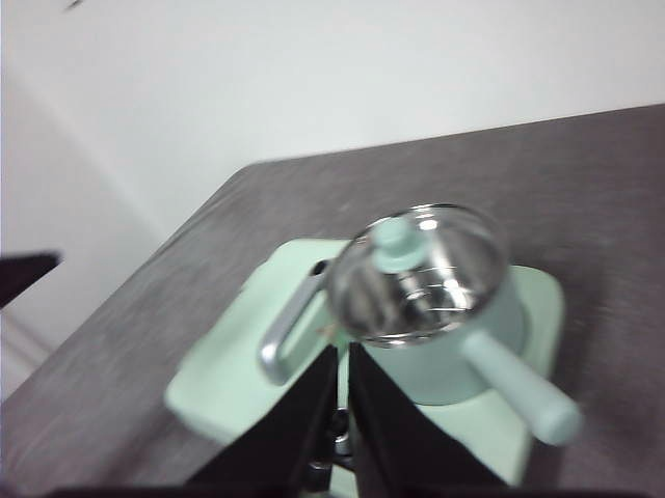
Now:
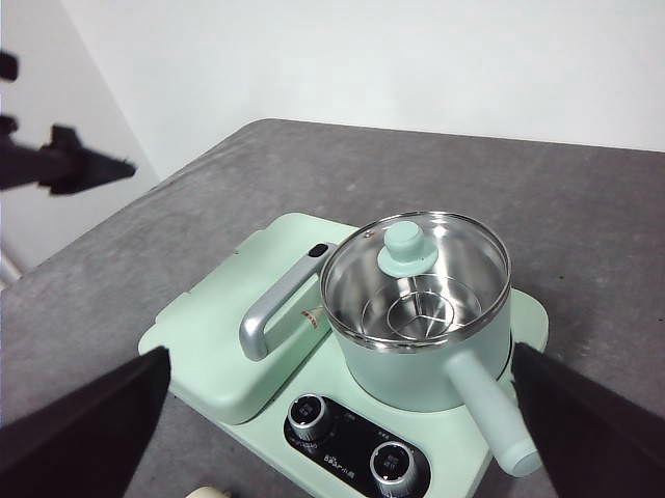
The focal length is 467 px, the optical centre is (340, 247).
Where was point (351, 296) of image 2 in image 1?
[361, 304]
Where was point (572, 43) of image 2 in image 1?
[523, 25]
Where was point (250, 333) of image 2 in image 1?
[269, 359]
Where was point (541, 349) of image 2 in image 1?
[561, 319]
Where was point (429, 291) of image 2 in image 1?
[433, 284]
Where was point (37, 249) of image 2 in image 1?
[59, 333]
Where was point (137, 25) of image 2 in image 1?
[115, 101]
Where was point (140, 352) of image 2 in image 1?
[170, 402]
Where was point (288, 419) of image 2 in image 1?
hidden
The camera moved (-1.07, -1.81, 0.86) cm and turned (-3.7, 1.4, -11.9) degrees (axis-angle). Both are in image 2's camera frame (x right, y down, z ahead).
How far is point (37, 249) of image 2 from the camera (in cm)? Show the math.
In image 1: (59, 333)
Lens distortion: small
With the camera's turn undone = (59, 333) rotated by (3.7, -1.4, 11.9) degrees = (36, 242)
Parallax in y = 242 − 249 = -7 px, too small to triangulate
Depth by eye ≈ 139.3 cm
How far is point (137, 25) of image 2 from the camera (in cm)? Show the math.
In image 1: (115, 101)
Lens distortion: small
With the camera's turn undone = (115, 101) rotated by (3.7, -1.4, 11.9) degrees = (134, 19)
Parallax in y = 19 − 25 = -6 px, too small to triangulate
Depth by eye ≈ 119.7 cm
